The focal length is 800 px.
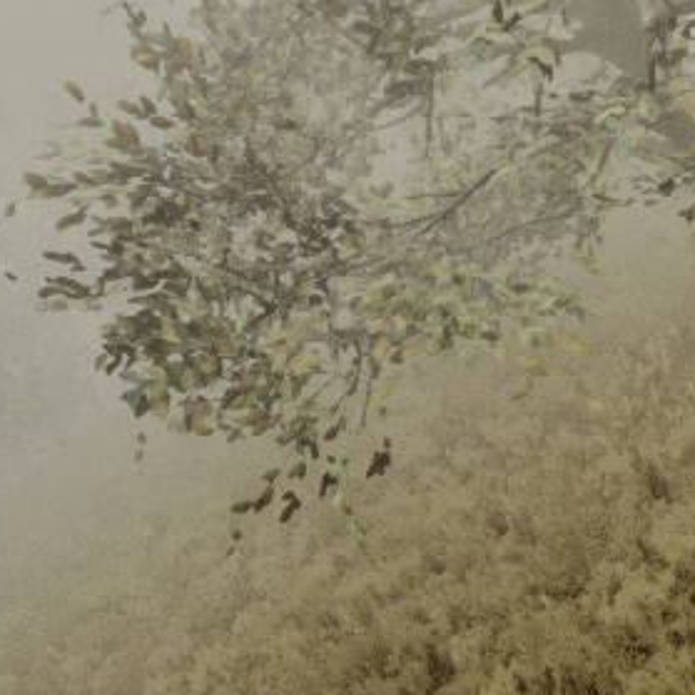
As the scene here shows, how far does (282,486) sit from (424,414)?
3422mm

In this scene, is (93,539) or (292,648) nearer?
(292,648)

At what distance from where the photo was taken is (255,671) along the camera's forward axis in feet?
27.7

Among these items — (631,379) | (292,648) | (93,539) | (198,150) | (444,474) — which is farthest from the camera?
(93,539)

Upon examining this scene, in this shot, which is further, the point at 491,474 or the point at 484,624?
the point at 491,474

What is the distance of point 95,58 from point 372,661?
3379 cm

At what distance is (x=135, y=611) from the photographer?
1179 centimetres

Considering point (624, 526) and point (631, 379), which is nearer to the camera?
point (624, 526)

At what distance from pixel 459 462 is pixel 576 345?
479cm

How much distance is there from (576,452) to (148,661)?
17.8ft

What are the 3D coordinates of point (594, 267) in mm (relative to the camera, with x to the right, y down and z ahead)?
(2047, -657, 6314)

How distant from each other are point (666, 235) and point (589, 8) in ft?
24.8

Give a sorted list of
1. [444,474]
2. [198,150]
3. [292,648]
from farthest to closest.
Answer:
[444,474] → [292,648] → [198,150]

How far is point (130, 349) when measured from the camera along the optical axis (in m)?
7.17

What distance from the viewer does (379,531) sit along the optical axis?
9.80 meters

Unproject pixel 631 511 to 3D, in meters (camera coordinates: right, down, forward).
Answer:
(2.57, 1.50, 6.83)

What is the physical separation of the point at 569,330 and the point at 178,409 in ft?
68.4

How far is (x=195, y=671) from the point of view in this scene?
936cm

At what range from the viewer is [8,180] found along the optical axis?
33.3m

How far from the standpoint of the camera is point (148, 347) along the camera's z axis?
23.8ft

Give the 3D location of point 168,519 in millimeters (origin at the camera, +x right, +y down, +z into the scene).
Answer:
(-3183, 3269, 16180)

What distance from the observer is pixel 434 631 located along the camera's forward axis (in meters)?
7.73

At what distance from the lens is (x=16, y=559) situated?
64.9 feet
